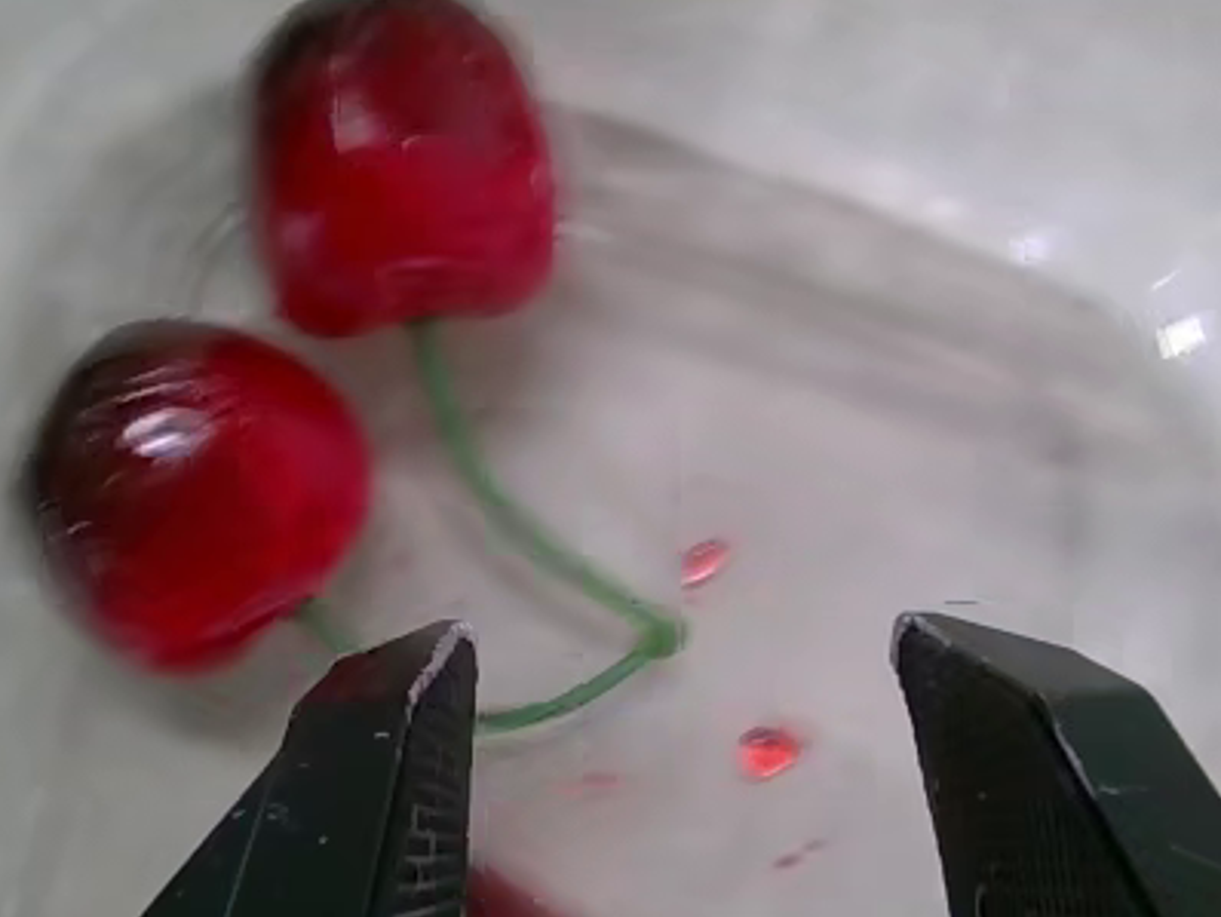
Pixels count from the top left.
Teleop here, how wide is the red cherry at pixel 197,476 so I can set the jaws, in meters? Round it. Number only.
0.03

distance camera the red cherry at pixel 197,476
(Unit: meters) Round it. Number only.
0.10

